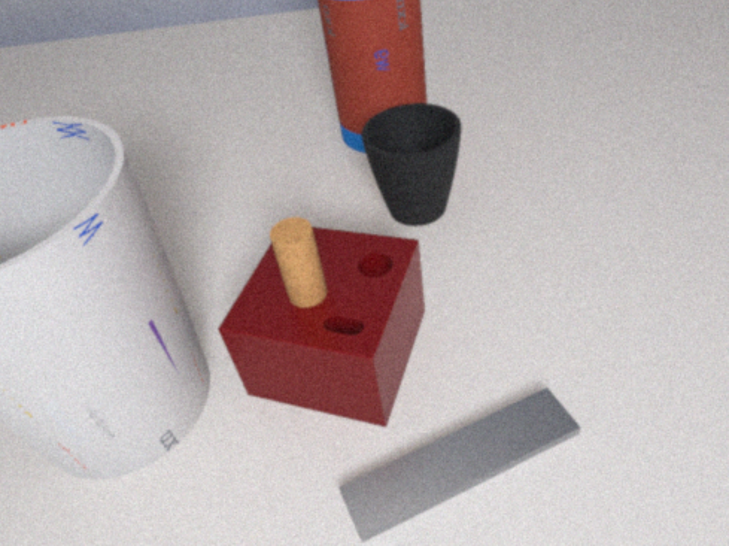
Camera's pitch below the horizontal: 44°
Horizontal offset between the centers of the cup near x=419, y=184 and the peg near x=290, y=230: 0.122 m
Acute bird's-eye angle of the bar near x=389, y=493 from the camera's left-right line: 24°
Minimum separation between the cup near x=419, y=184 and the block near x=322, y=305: 0.053 m
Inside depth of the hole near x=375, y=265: 0.008 m
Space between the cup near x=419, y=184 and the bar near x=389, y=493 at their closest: 0.123 m
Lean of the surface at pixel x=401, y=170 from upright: 7°
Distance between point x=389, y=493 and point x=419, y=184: 0.160 m
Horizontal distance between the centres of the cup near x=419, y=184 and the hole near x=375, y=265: 0.100 m
